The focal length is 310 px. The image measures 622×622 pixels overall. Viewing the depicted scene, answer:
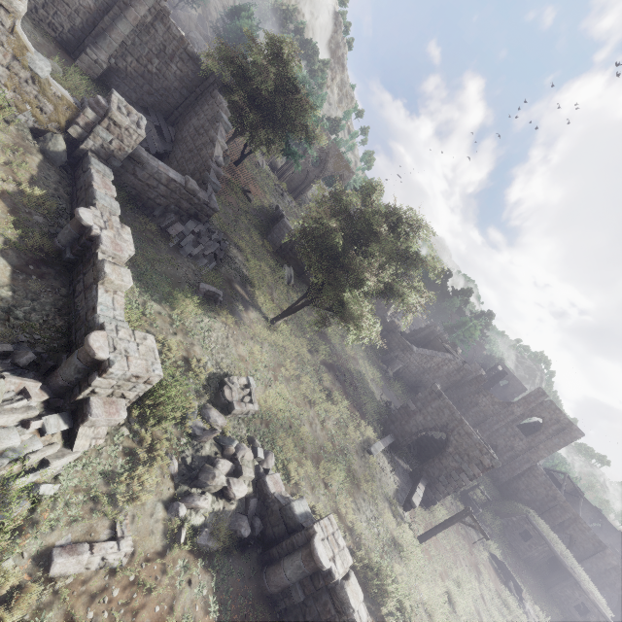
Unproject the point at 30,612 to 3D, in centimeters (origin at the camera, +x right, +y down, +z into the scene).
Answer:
(-441, 475, 489)

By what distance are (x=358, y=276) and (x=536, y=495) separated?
37.1 metres

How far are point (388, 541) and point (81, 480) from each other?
1242 cm

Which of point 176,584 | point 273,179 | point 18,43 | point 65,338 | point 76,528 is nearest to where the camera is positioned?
point 76,528

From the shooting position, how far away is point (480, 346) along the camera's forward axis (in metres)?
63.6

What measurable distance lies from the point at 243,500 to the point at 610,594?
193 feet

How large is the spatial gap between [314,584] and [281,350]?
35.0 ft

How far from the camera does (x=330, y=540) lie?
8.55 metres

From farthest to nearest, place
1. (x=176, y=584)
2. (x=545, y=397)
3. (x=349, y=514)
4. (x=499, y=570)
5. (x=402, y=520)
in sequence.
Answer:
(x=545, y=397) > (x=499, y=570) > (x=402, y=520) > (x=349, y=514) > (x=176, y=584)

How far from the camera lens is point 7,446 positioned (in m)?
5.44

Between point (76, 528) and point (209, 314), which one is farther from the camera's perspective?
point (209, 314)

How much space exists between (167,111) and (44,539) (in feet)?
74.6

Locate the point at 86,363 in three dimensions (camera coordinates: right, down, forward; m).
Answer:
(-4.70, 1.11, 6.52)

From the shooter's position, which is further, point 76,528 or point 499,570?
point 499,570

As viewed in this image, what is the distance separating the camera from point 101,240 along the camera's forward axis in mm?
8773

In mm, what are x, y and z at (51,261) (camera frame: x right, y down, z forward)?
(-7452, -1407, 8914)

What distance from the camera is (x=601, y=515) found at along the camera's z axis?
62062 millimetres

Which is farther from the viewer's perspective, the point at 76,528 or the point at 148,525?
the point at 148,525

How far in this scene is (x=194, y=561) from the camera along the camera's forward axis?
283 inches

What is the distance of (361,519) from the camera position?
43.4ft

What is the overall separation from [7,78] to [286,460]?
51.9 ft

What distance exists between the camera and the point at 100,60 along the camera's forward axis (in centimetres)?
1642

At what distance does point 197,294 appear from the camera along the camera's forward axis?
44.5 ft
